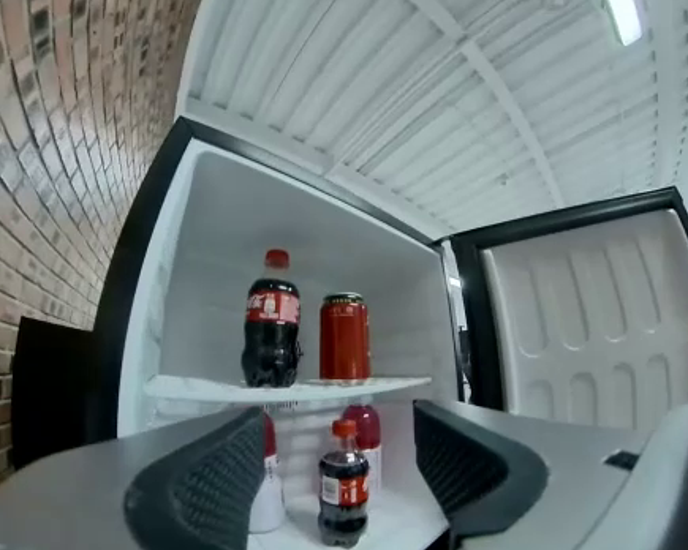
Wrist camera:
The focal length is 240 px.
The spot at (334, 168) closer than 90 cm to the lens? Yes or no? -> No.
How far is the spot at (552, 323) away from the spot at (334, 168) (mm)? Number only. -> 1921
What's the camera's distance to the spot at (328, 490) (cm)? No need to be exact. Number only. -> 21
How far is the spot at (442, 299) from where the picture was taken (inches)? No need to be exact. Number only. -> 14
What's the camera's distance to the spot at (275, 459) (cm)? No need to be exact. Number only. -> 25
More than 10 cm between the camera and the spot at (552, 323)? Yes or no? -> Yes.
